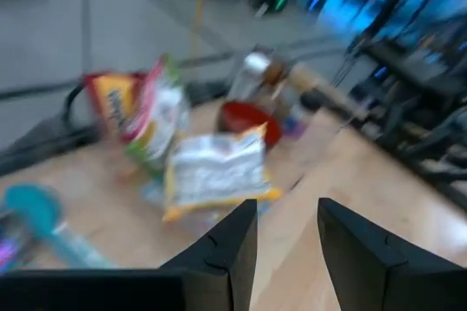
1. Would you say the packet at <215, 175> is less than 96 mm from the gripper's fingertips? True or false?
false
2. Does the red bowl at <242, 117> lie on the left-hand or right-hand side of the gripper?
left
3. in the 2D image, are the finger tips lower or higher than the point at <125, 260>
higher
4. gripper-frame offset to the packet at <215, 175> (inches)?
2.4 to the left, 2.8 down and 7.6 forward
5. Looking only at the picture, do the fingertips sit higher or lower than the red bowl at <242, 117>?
lower
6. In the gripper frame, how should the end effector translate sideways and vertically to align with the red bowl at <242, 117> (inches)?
1.6 to the left and 1.8 down
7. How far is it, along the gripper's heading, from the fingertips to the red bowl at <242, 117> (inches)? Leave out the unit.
15.7
